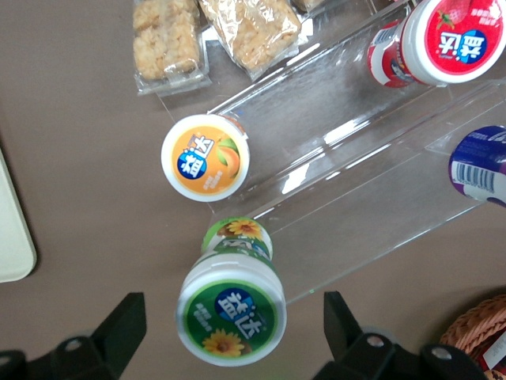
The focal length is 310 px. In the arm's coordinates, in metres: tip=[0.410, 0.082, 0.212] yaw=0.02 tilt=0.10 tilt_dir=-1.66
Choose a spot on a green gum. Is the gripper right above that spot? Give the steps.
Green gum: pixel (232, 315)
Spot straight below the gripper: (237, 295)
Offset right in the image ~ -0.002 m
Offset up in the image ~ -0.003 m
Image right, in the arm's axes = (cos(yaw), sin(yaw)) = (cos(0.02), sin(0.02)) = (1.000, 0.020)
Image up, in the arm's axes = (-sin(yaw), cos(yaw)) = (-0.020, 1.000)
Move = offset right * image right + offset up * image up = -0.002 * (1.000, 0.020) + (-0.003) * (-0.020, 1.000) = (-0.002, -0.003) m
Target = tip + move = (0.410, 0.082) + (-0.002, -0.003) = (0.408, 0.079) m
Distance to move = sqrt((-0.002)**2 + (-0.003)**2) = 0.004 m
Lined up (within 0.02 m)? 0.004 < 0.02, so yes
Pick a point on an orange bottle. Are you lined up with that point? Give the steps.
Orange bottle: pixel (206, 157)
Spot straight below the gripper: (237, 295)
Offset right in the image ~ -0.020 m
Offset up in the image ~ 0.064 m
Image right, in the arm's axes = (cos(yaw), sin(yaw)) = (cos(0.02), sin(0.02)) = (1.000, 0.020)
Image up, in the arm's axes = (-sin(yaw), cos(yaw)) = (-0.020, 1.000)
Move = offset right * image right + offset up * image up = -0.020 * (1.000, 0.020) + 0.064 * (-0.020, 1.000) = (-0.021, 0.064) m
Target = tip + move = (0.410, 0.082) + (-0.021, 0.064) = (0.389, 0.146) m
Distance to move = sqrt((-0.021)**2 + 0.064**2) = 0.067 m
Lined up (within 0.02 m)? 0.067 >= 0.02, so no
